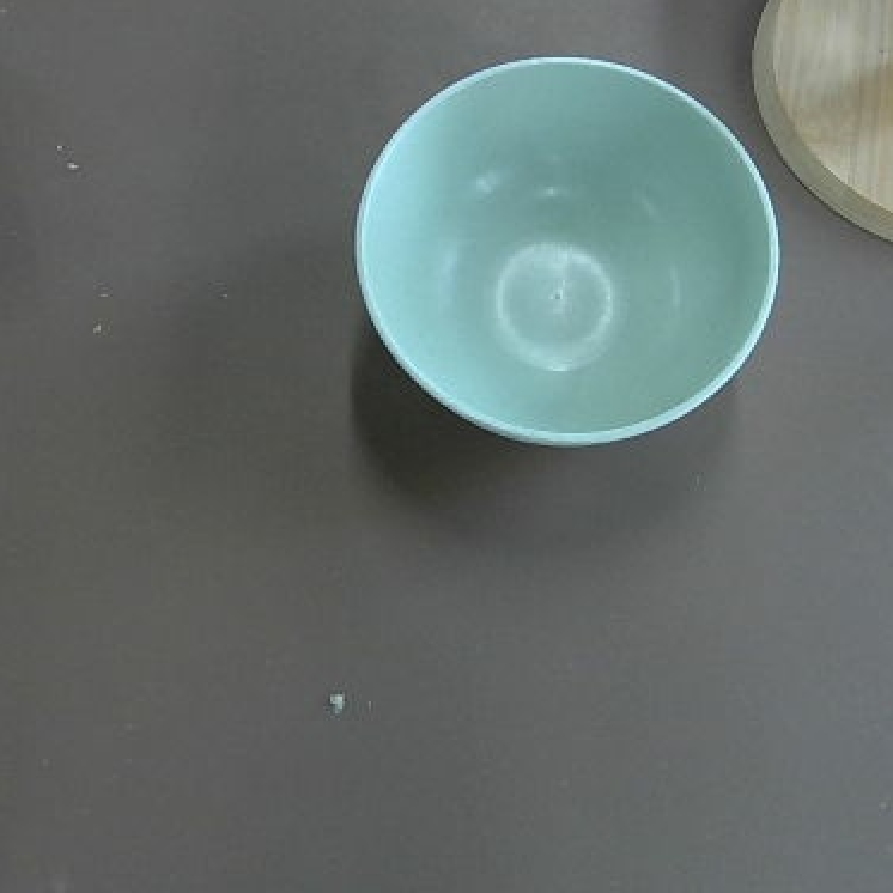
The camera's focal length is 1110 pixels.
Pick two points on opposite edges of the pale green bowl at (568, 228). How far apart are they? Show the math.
True size ≈ 13.3 cm
Opposite edges: (357, 251), (776, 251)
Size in pixels = 776 − 357 = 419 px
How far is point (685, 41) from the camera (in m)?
0.445
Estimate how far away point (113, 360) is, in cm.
39.5
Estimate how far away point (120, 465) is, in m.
0.382
